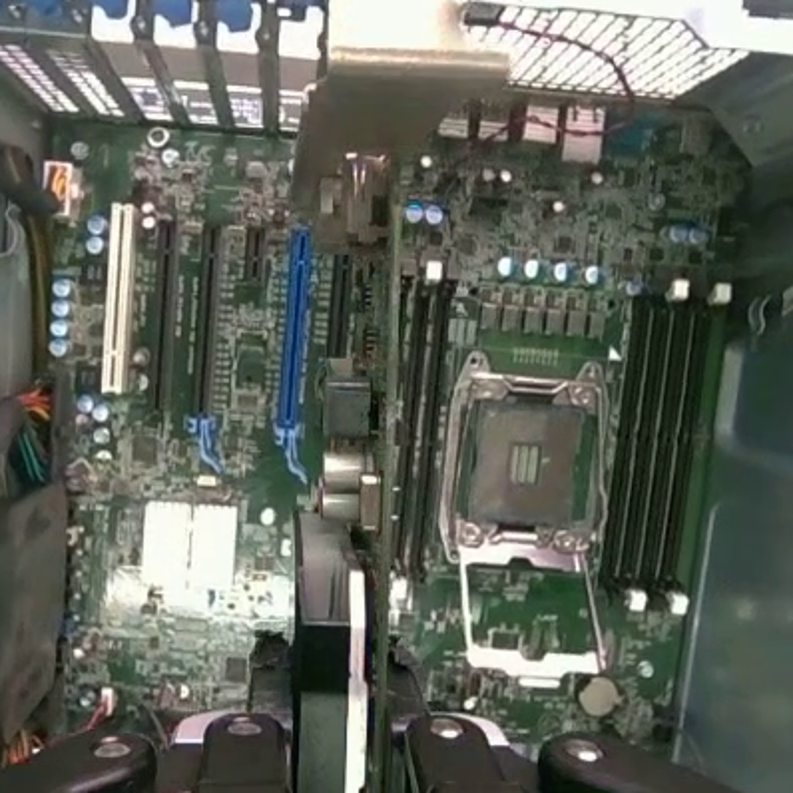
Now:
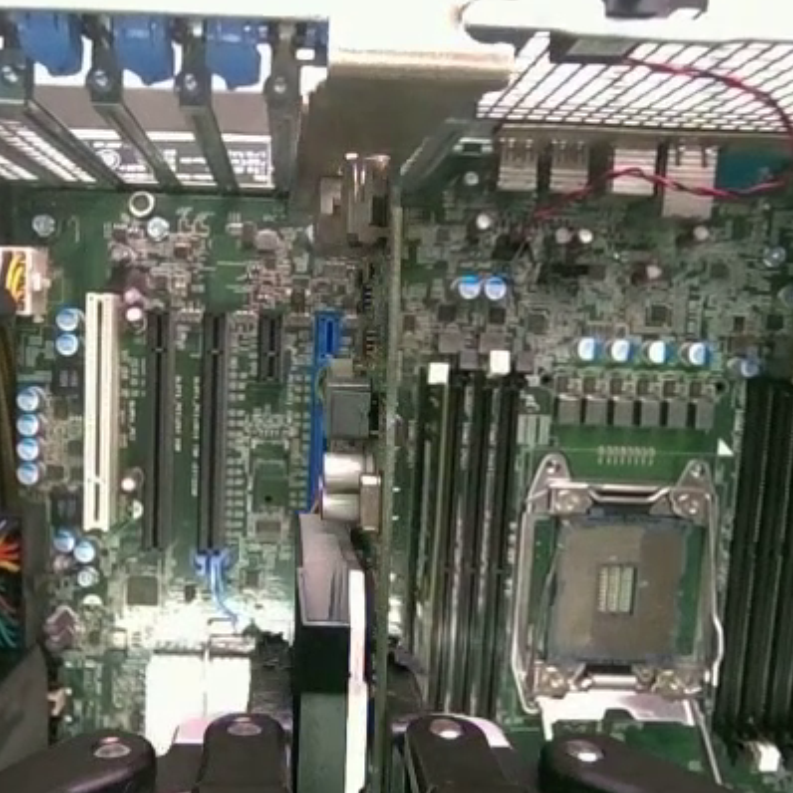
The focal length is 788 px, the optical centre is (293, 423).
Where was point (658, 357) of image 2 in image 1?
[561, 276]
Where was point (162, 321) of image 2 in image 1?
[170, 230]
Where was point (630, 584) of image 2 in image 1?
[536, 460]
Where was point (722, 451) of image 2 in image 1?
[612, 356]
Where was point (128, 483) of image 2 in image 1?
[138, 358]
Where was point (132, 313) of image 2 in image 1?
[147, 222]
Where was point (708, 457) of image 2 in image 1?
[601, 360]
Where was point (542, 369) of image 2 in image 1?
[470, 283]
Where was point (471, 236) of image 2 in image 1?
[417, 173]
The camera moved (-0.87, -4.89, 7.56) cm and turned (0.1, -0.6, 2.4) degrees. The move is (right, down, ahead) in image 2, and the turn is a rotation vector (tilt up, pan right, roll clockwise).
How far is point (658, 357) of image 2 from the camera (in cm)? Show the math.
In image 1: (561, 276)
Lens distortion: small
Without the rotation = (561, 276) rotated by (-0.1, 0.6, -2.4) degrees = (564, 266)
Parallax in x = 564 - 658 = -94 px
Pixels from centre = 564 - 293 = 271 px
Depth = (focal length × move right - pixels from centre × move ahead) / parallax = (788 × (-0.87) - 271 × 7.56) / (-94) = (-685.56 - 2048.76) / (-94) = -2734.32 / (-94) = 29.1 cm
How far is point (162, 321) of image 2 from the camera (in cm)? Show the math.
In image 1: (170, 230)
Lens distortion: small
Without the rotation = (170, 230) rotated by (-0.1, 0.6, -2.4) degrees = (171, 237)
Parallax in y = 237 - 321 = -84 px
Pixels from centre = 237 - 423 = -186 px
Depth = (focal length × move down - pixels from centre × move ahead) / parallax = (788 × (-4.89) - (-186) × 7.56) / (-84) = (-3853.32 - (-1406.16)) / (-84) = -2447.16 / (-84) = 29.1 cm
